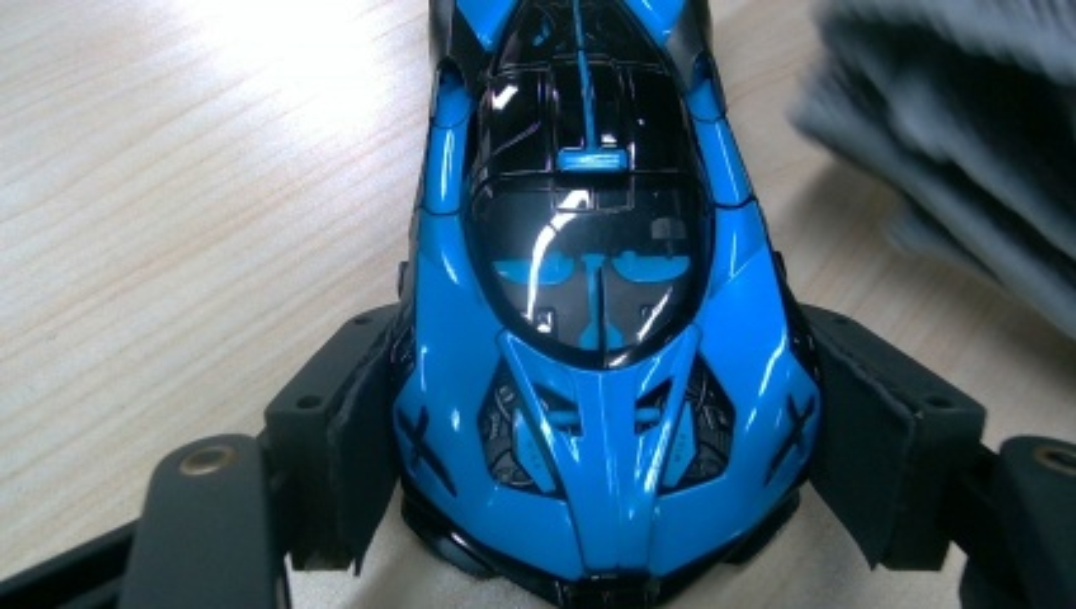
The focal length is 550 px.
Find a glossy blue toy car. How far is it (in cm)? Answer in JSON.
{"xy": [607, 407], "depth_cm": 7.2}
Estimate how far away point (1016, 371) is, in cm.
10.9
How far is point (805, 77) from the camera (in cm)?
15.4
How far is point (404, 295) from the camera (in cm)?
8.2
